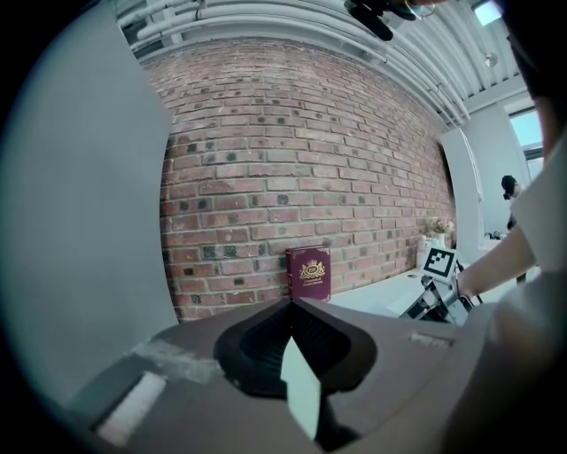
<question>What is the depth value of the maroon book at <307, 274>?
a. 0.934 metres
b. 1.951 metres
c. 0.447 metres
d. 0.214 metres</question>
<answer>c</answer>
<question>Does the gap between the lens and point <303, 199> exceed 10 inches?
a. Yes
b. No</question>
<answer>a</answer>
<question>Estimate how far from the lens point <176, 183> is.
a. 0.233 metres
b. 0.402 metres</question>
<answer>b</answer>
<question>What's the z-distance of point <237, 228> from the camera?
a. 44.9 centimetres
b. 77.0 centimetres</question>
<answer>a</answer>
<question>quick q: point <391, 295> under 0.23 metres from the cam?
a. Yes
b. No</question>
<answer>b</answer>
